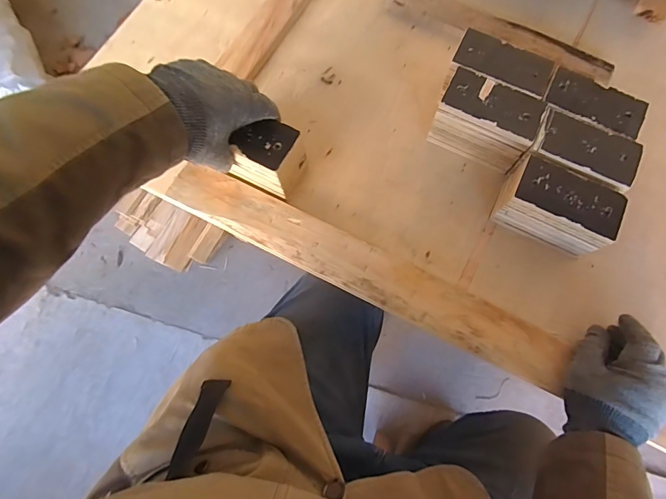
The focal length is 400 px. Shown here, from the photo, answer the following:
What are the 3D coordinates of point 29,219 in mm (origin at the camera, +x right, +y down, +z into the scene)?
(-208, -22, 292)

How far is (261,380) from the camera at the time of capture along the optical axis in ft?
1.582

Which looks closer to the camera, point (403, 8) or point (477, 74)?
point (477, 74)

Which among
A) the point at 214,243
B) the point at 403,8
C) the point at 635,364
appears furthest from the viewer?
the point at 214,243

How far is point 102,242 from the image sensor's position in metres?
1.171

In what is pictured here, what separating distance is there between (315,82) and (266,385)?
0.410 meters

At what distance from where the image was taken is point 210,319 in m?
1.133

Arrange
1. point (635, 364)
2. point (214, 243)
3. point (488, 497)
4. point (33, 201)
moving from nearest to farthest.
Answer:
point (33, 201)
point (635, 364)
point (488, 497)
point (214, 243)

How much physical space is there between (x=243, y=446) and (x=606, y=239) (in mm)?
446

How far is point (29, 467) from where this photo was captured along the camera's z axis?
40.34 inches

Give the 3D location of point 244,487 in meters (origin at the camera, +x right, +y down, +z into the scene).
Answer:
(-0.059, 0.161, 0.290)

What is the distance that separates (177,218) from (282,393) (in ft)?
2.455

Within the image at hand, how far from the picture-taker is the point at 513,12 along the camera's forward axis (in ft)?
1.862

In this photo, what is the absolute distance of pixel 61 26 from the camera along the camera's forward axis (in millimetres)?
1421

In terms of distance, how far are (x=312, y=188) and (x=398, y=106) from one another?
0.176 meters

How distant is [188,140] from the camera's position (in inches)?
14.69

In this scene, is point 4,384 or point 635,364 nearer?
point 635,364

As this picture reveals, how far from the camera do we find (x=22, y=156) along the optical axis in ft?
0.909

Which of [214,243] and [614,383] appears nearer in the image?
[614,383]

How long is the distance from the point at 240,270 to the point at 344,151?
0.689m

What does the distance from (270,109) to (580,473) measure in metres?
0.475

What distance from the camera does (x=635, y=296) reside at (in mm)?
476

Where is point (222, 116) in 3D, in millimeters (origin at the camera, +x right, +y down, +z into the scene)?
(-105, -130, 383)
